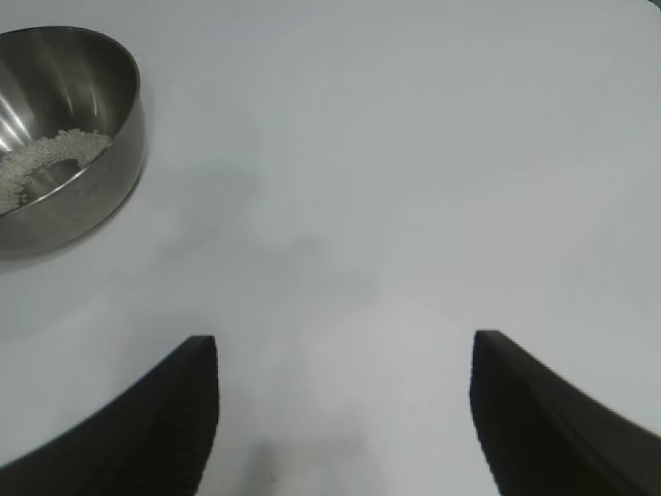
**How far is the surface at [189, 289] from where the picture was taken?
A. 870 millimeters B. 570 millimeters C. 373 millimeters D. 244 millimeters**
C. 373 millimeters

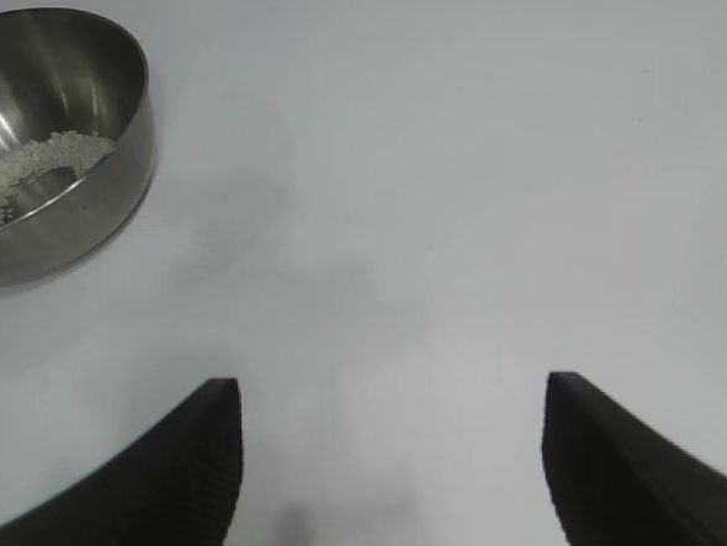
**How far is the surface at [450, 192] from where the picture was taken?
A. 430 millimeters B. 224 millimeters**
A. 430 millimeters

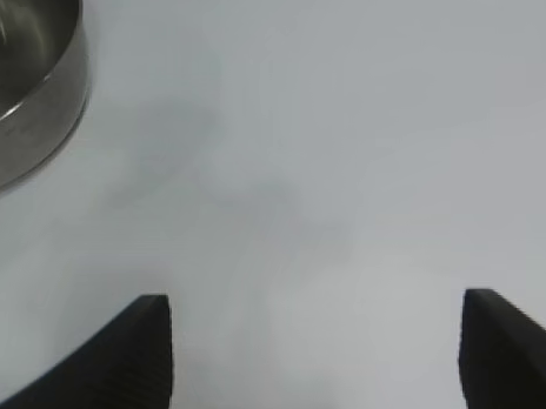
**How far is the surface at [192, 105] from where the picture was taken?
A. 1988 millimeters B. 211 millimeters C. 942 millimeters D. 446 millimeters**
D. 446 millimeters

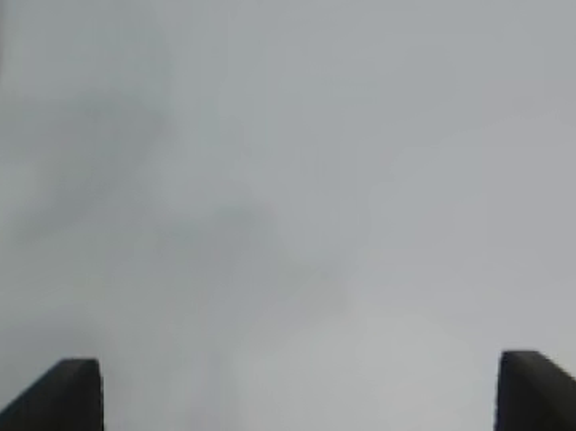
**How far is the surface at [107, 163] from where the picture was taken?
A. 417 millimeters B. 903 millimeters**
A. 417 millimeters

